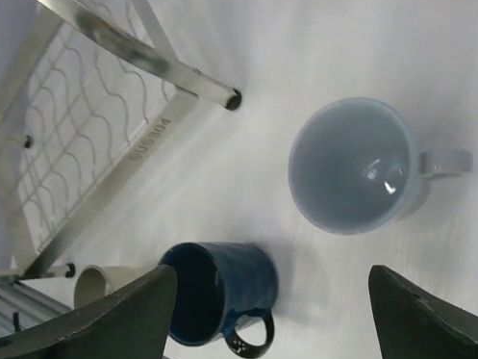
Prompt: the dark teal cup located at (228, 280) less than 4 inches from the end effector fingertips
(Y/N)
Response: N.

